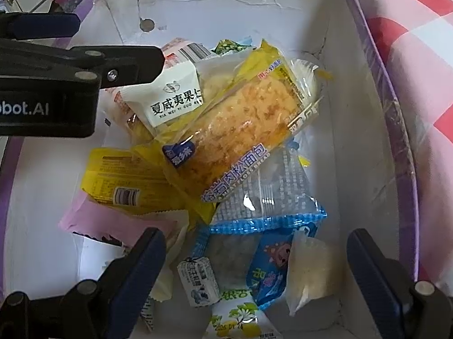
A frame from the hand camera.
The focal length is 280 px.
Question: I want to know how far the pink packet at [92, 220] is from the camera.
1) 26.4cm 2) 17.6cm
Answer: 2

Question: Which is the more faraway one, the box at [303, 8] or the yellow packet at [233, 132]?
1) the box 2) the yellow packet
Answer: 1

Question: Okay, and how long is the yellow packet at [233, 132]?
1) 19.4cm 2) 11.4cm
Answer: 2

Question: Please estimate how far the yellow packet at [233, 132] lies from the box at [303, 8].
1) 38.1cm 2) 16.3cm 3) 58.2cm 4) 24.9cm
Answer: 2

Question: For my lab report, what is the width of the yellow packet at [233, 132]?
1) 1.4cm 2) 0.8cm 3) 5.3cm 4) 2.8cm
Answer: 3

